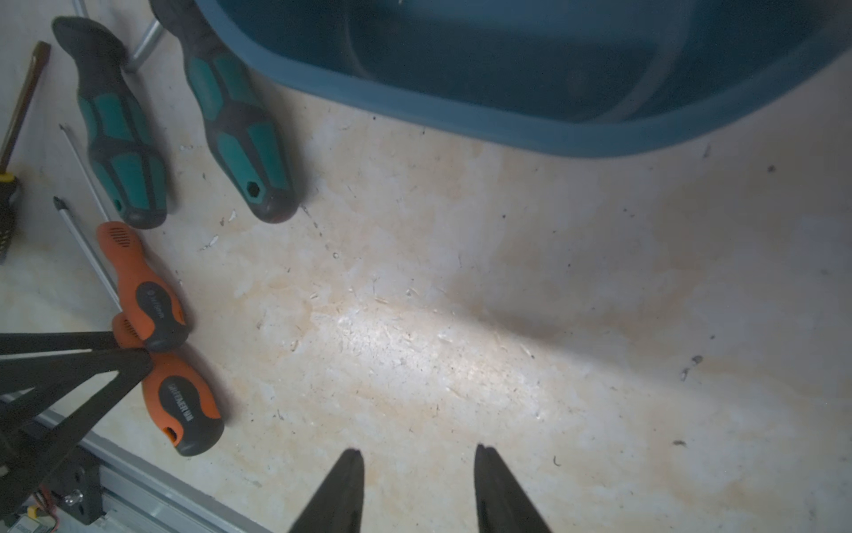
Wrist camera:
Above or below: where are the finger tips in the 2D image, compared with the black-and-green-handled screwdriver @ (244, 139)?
below

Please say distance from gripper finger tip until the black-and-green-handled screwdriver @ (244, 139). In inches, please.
5.3

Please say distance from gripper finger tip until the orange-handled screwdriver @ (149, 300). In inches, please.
7.4

